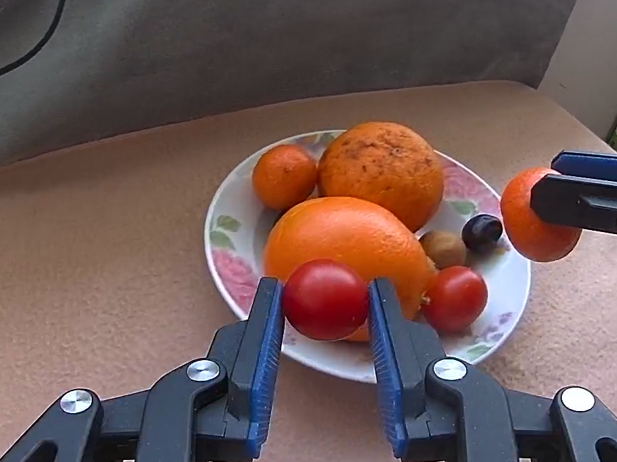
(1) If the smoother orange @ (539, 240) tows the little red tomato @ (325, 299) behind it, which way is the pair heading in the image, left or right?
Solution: Right
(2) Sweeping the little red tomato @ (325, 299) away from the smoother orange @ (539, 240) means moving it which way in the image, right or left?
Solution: Left
